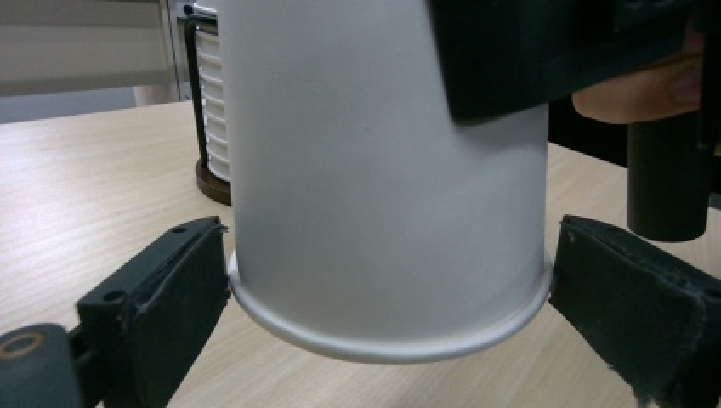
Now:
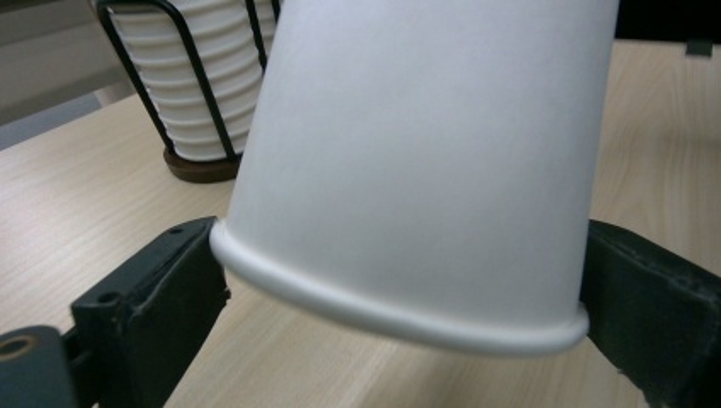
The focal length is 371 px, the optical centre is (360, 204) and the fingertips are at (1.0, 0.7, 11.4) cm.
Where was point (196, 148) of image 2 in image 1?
[227, 169]
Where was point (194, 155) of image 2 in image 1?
[224, 175]
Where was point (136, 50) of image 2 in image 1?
[206, 66]
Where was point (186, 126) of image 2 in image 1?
[224, 145]
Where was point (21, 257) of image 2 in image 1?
[25, 230]
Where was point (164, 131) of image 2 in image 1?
[204, 145]
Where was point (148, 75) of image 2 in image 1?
[208, 90]
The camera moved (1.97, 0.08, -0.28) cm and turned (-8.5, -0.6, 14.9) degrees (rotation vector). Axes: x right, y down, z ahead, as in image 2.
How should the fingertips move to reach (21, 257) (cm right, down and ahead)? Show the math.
In image 1: (25, 230)
Lens distortion: small
With the camera's turn undone = (25, 230) rotated by (8.5, 0.6, -14.9) degrees = (48, 258)
Shift in x = 48 − 21 = 27 px
Pixels from centre = 48 − 360 = -312 px
Depth = (focal length × move right − pixels from centre × move ahead) / shift = (371 × 1.97 − (-312) × (-0.28)) / 27 = (730.87 − 87.36) / 27 = 643.51 / 27 = 23.8 cm
Right of the camera ≈ -22.0 cm
Down from the camera ≈ 3.5 cm
From the fingertips = (right, down, depth) − fingertips = (-22.0, 3.5, 23.8) − (1.0, 0.7, 11.4) = (-23.0, 2.8, 12.4) cm
Would the fingertips close on that exact spot? no
